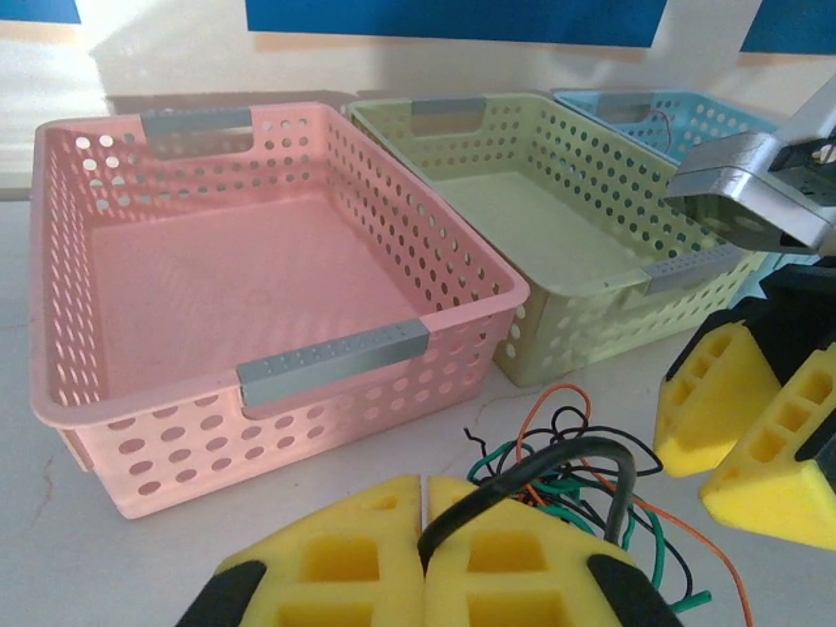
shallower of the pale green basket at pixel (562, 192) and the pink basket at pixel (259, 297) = The pink basket
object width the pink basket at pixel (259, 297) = 21 cm
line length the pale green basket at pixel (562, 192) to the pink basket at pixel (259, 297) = 32 cm
